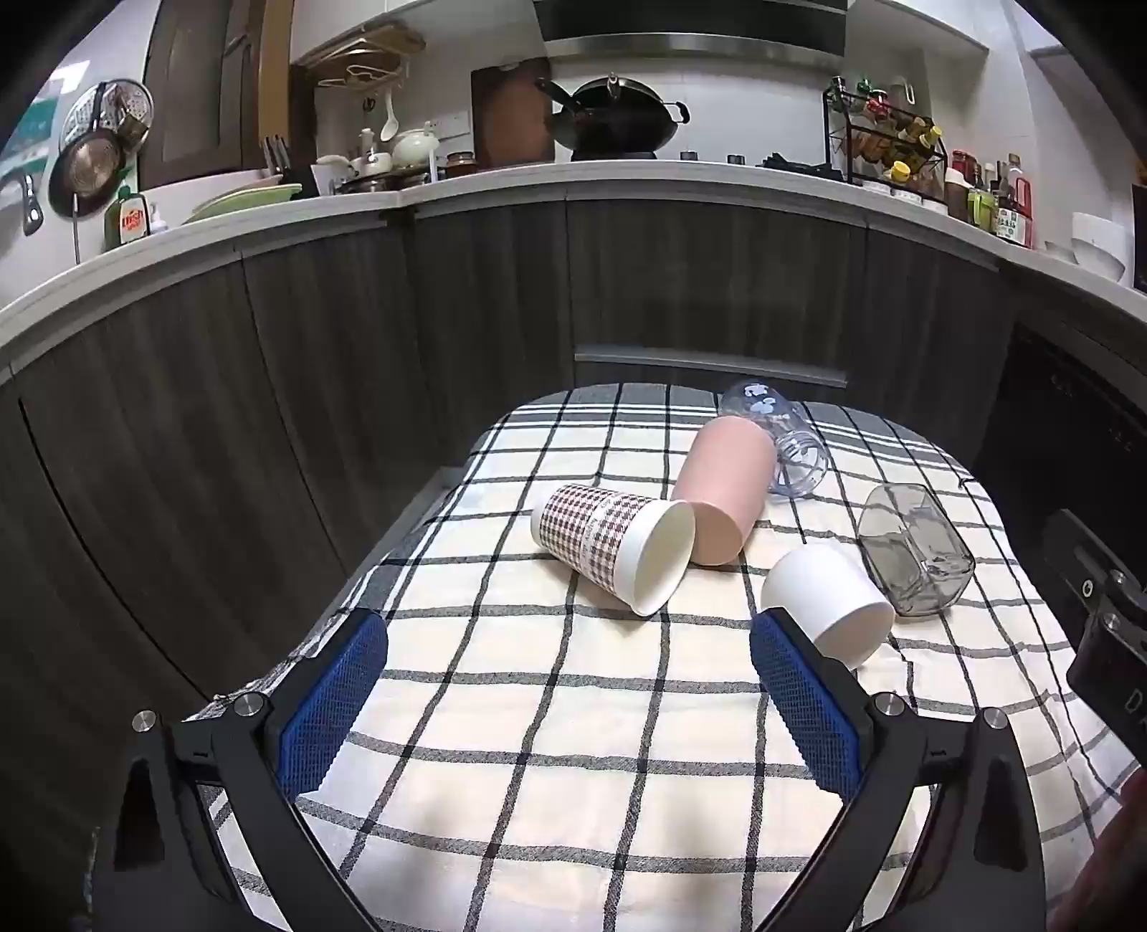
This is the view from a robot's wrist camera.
Measuring horizontal pixel position from the image's left edge, is the plaid paper cup at (631, 545) nearer to that edge than the white cup at (830, 596)?
A: yes B: no
Answer:
A
Because of the white cup at (830, 596), which side of the frame is the safe lane, left or right?
A: left B: right
Answer:
A
